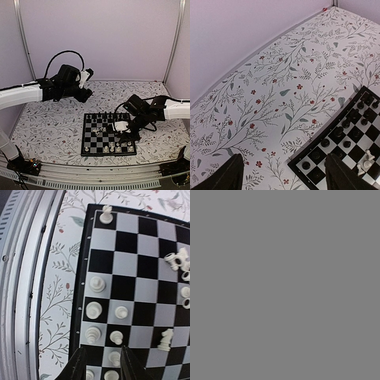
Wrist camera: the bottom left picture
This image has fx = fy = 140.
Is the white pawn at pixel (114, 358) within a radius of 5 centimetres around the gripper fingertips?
No.
